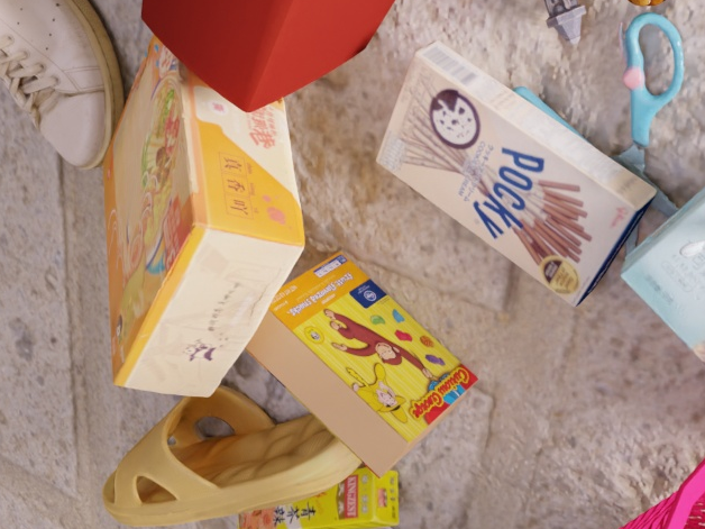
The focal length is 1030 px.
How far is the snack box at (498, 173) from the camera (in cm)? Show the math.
Edge pixels: (397, 99), (619, 250)
Actual span parallel to the image plane ≈ 15.0 cm
Span in the image = √((619 - 397)² + (250 - 99)²) = 268 px
Distance = focal length × actual span / span in the image = 1030 × 15.0 / 268 = 57.6 cm
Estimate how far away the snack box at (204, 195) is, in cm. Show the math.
Edge pixels: (154, 37), (170, 396)
Actual span parallel to the image plane ≈ 21.9 cm
Span in the image = √((170 - 154)² + (396 - 37)²) = 359 px
Distance = focal length × actual span / span in the image = 1030 × 21.9 / 359 = 62.8 cm
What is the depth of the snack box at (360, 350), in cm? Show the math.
Edge pixels: (279, 289), (429, 430)
Actual span parallel to the image plane ≈ 13.2 cm
Span in the image = √((429 - 279)² + (430 - 289)²) = 206 px
Distance = focal length × actual span / span in the image = 1030 × 13.2 / 206 = 66.0 cm
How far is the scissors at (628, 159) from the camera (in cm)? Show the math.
Edge pixels: (517, 86), (631, 252)
Actual span parallel to the image plane ≈ 10.8 cm
Span in the image = √((631 - 517)² + (252 - 86)²) = 201 px
Distance = focal length × actual span / span in the image = 1030 × 10.8 / 201 = 55.3 cm
